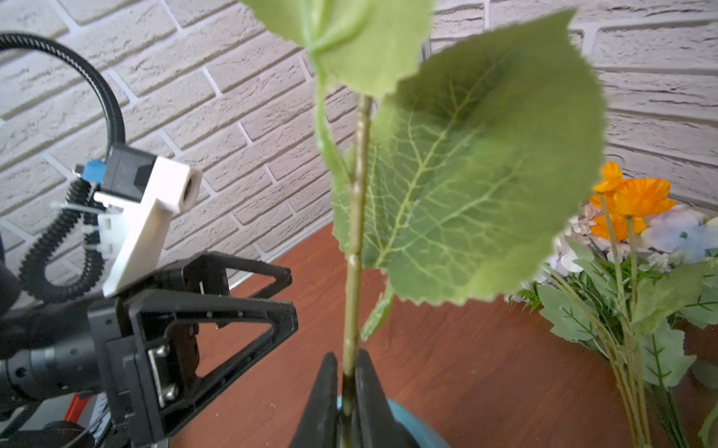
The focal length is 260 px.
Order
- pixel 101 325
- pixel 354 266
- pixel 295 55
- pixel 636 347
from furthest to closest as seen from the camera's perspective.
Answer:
pixel 295 55 > pixel 636 347 > pixel 101 325 > pixel 354 266

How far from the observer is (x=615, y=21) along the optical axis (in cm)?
28.2

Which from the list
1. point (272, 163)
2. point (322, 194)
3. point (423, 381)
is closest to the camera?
point (423, 381)

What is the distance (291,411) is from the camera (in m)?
0.324

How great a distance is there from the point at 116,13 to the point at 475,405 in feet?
2.131

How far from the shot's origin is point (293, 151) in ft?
1.804

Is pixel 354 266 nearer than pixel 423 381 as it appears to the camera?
Yes

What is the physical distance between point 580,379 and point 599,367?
22mm

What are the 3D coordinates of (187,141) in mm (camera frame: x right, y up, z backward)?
(-310, 140, -447)

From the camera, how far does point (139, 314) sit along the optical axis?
12.2 centimetres

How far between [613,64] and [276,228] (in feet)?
1.982

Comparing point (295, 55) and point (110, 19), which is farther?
point (295, 55)

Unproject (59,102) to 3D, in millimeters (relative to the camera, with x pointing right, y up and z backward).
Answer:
(-438, 166, -351)

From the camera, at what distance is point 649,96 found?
0.294m

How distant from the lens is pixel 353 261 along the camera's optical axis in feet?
0.267

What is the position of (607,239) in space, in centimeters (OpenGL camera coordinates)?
(23.8, -1.4, -25.9)

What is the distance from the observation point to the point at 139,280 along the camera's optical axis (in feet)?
0.522

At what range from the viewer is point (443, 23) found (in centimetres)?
45.8

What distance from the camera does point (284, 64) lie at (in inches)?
18.48

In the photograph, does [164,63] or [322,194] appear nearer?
[164,63]

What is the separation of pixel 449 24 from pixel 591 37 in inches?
8.72

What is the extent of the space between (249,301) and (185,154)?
0.433 metres

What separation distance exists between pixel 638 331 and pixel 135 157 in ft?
1.329
